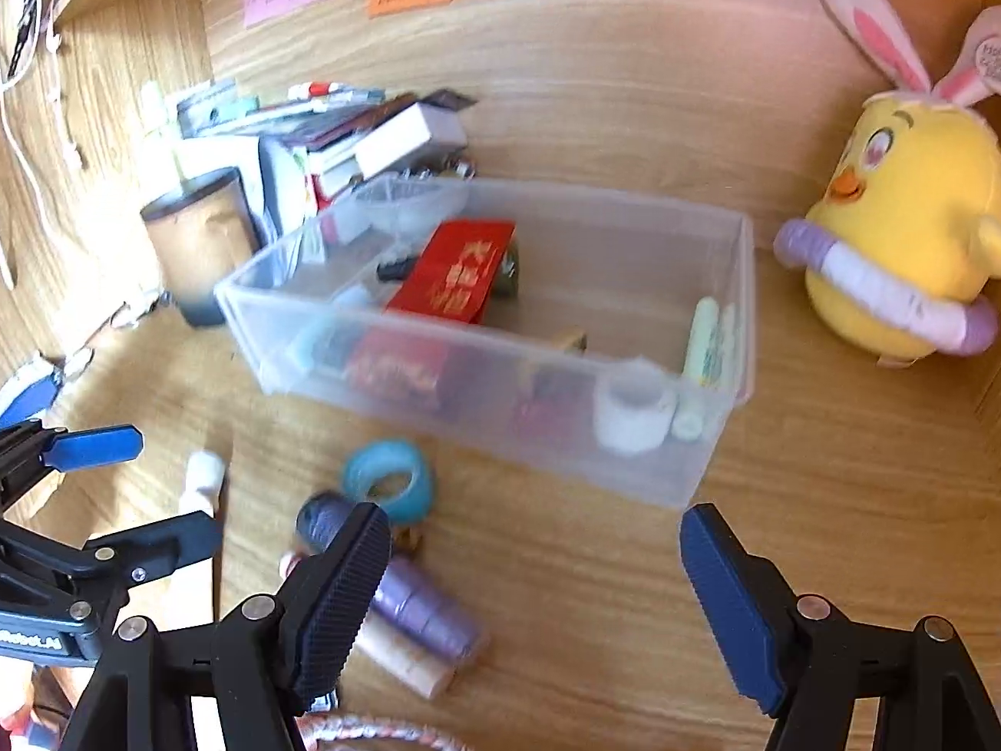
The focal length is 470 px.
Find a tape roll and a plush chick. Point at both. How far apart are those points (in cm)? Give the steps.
Tape roll: at (632, 396), depth ≈ 15.5 cm
Plush chick: at (918, 195), depth ≈ 16.8 cm
Gap in the image plane ≈ 19.6 cm
Depth gap = 16.8 - 15.5 = 1.3 cm
Straight-line distance = √(gap in the image plane² + depth gap²) = √(19.6² + 1.3²) = 19.6 cm
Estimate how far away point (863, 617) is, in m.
0.143
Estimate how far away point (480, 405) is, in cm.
19.2
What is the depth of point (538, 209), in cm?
28.5
